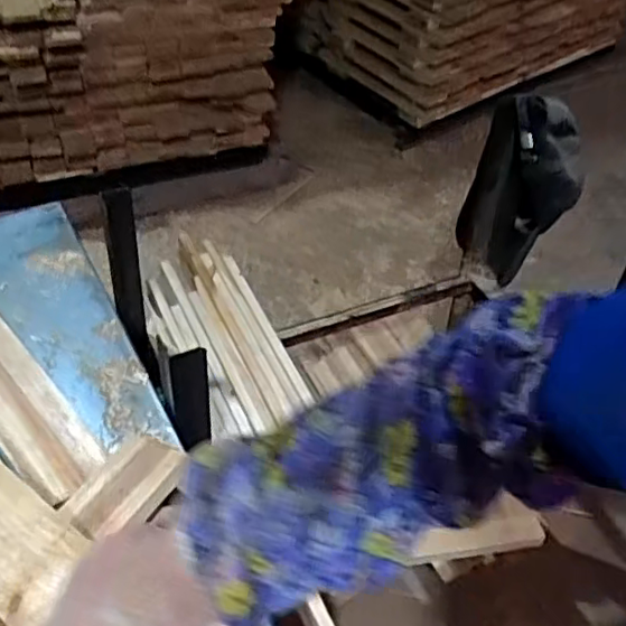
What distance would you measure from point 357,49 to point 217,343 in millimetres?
1848

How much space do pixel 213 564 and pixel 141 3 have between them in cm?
166.4

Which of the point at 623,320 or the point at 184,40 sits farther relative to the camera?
the point at 184,40

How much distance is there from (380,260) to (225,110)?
61.5 centimetres

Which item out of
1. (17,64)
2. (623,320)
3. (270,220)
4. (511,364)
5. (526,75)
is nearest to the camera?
(623,320)

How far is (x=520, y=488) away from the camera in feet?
1.248

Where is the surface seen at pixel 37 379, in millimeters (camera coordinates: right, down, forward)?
(-282, 68, 700)

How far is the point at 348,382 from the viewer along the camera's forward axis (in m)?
1.395

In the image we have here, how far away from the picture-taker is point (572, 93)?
227.5 cm

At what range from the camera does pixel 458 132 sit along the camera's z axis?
245.2 cm

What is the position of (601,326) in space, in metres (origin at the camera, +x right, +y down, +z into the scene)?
(0.131, 0.006, 0.329)

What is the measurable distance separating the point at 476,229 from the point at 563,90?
134.0 cm

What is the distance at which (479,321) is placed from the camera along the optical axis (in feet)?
1.234

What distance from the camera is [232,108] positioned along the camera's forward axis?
2.030 m

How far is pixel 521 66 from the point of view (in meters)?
2.279

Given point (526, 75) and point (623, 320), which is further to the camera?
point (526, 75)

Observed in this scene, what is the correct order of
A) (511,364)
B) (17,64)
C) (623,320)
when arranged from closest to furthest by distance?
1. (623,320)
2. (511,364)
3. (17,64)

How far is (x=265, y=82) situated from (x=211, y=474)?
1.944 m

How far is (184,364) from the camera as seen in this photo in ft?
2.167

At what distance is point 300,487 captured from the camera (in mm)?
383

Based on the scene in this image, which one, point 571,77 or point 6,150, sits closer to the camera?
point 6,150

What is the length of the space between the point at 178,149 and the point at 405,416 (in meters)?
1.796

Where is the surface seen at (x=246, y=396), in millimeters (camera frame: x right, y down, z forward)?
(-91, 115, 954)
